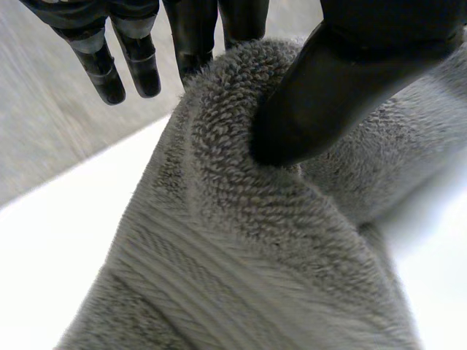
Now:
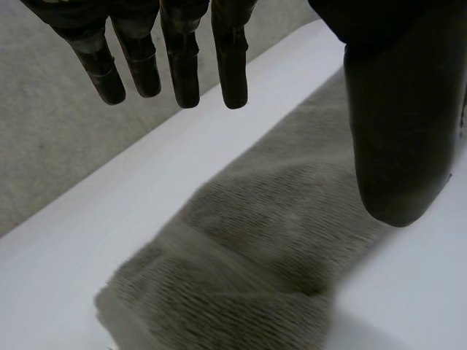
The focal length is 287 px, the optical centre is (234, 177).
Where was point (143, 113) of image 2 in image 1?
[77, 140]
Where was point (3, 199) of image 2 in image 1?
out of view
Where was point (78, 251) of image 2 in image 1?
out of view
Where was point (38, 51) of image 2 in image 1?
out of view
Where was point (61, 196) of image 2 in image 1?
out of view
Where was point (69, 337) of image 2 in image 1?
out of view
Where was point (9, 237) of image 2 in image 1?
out of view
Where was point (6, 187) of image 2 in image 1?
out of view
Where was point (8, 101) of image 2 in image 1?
out of view
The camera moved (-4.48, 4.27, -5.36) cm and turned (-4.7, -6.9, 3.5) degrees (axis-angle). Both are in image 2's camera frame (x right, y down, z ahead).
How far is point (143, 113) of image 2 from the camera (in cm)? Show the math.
In image 1: (77, 140)
Lens distortion: small
Corrected for the turn = (77, 140) rotated by (4.7, 6.9, -3.5) degrees = (115, 127)
Disparity in x = 115 − 143 = -28 px
Pixels from centre = 115 − 234 = -119 px
Depth = (focal length × move right − pixels from centre × move ahead) / disparity = (287 × (-4.48) − (-119) × (-5.36)) / (-28) = (-1285.76 − 637.84) / (-28) = -1923.6 / (-28) = 68.7 cm
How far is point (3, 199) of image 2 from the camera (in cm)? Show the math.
In image 1: out of view, so can't triangulate
Estimated depth ≈ 54.3 cm
